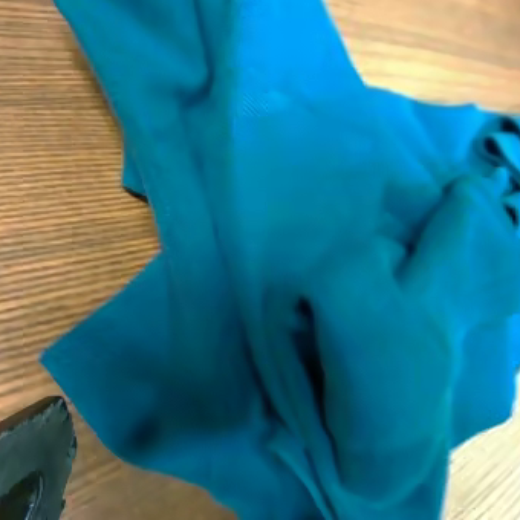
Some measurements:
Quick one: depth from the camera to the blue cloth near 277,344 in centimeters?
18.2
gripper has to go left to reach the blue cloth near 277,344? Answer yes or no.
yes
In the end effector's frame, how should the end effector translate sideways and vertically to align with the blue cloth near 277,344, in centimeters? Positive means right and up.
-1.4, -4.1
